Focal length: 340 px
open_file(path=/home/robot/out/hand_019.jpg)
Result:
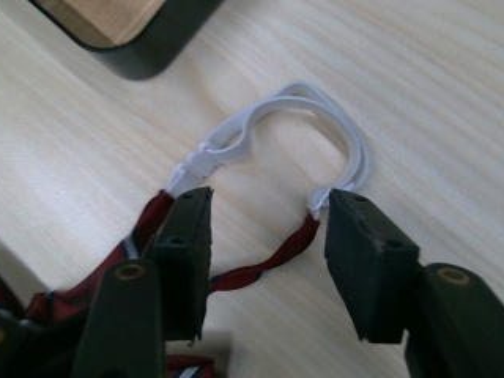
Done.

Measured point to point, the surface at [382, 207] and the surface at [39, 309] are 6 inches apart.
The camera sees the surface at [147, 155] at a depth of 6 inches.
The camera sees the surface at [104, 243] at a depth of 6 inches.
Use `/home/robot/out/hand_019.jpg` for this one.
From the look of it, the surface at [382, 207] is 5 inches from the camera.
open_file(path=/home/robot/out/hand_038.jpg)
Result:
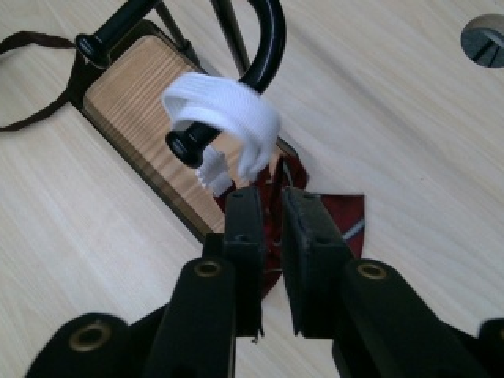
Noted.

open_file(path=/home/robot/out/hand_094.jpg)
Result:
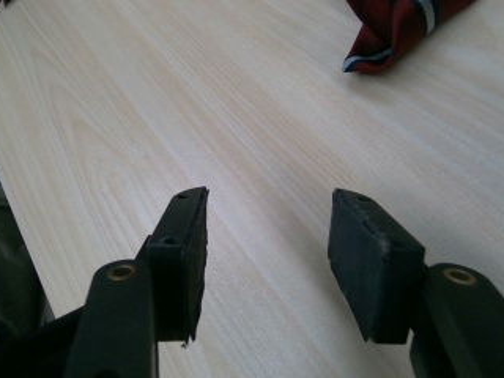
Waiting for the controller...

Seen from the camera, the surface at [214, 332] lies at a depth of 6 inches.
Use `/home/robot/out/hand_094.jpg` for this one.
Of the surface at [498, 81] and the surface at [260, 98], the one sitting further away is the surface at [260, 98].
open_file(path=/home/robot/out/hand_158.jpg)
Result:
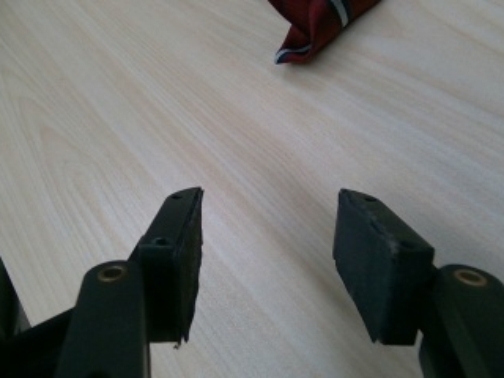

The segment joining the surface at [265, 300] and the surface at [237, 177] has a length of 2 inches.
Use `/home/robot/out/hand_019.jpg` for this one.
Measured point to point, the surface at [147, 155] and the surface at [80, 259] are 2 inches apart.
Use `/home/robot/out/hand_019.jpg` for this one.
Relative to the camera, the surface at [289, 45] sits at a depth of 6 inches.
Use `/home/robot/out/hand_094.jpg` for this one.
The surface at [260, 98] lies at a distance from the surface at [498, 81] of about 4 inches.
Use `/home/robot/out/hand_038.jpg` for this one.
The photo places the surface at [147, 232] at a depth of 11 inches.
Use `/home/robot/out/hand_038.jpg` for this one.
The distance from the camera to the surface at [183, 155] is 4 inches.
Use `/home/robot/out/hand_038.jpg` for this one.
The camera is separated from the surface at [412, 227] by 11 inches.
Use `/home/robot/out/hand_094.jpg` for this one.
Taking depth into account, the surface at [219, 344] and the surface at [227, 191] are 3 inches apart.
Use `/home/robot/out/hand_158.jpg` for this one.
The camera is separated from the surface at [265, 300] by 6 inches.
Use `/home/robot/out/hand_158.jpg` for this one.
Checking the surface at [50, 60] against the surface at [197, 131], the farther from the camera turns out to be the surface at [50, 60].
